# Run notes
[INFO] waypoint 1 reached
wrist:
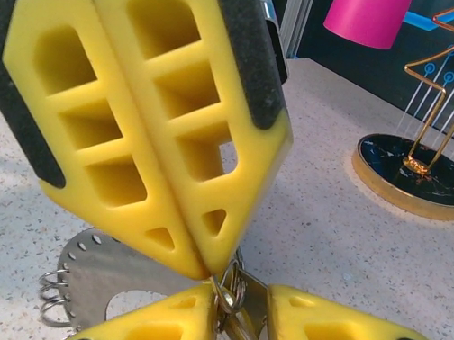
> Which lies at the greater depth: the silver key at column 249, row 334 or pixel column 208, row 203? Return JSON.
{"estimate": "silver key at column 249, row 334"}
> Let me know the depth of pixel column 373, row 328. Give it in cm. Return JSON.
{"estimate_cm": 6.6}
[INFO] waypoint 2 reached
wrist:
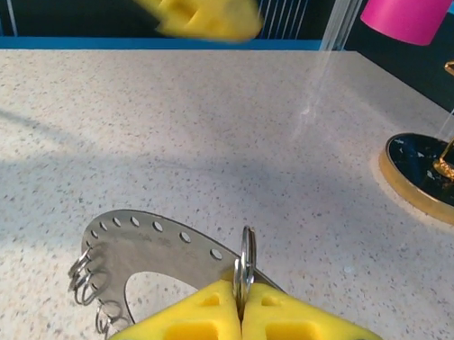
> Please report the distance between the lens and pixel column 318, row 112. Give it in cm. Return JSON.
{"estimate_cm": 51.9}
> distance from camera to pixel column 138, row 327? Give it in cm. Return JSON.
{"estimate_cm": 6.9}
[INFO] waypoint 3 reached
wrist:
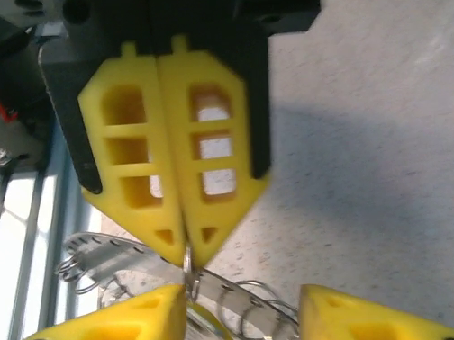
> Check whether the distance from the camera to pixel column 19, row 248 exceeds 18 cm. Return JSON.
{"estimate": true}
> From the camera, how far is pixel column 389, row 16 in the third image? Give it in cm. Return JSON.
{"estimate_cm": 51.8}
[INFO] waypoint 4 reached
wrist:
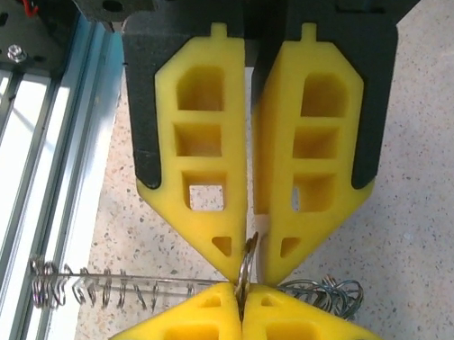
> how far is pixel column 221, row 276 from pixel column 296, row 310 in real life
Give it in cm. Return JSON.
{"estimate_cm": 21.0}
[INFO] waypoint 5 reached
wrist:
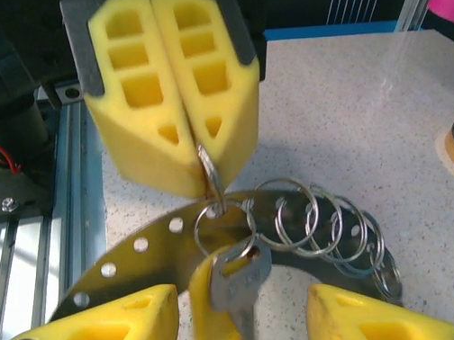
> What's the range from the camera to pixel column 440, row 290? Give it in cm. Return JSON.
{"estimate_cm": 30.2}
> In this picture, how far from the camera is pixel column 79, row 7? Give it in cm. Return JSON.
{"estimate_cm": 10.8}
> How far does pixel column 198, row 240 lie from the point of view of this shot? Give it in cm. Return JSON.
{"estimate_cm": 10.1}
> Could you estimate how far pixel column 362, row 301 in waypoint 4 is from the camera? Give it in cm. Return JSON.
{"estimate_cm": 29.2}
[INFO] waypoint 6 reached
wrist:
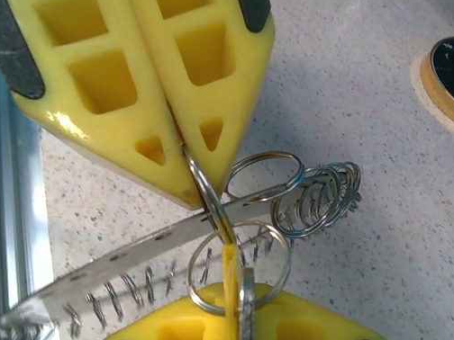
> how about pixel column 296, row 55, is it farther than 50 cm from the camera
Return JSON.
{"estimate": false}
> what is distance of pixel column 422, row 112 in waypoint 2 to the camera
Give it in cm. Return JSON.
{"estimate_cm": 59.0}
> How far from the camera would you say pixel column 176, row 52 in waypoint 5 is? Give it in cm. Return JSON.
{"estimate_cm": 10.3}
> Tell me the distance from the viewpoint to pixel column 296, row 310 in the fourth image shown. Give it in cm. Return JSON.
{"estimate_cm": 7.4}
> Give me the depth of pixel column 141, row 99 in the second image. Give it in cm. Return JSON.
{"estimate_cm": 45.4}
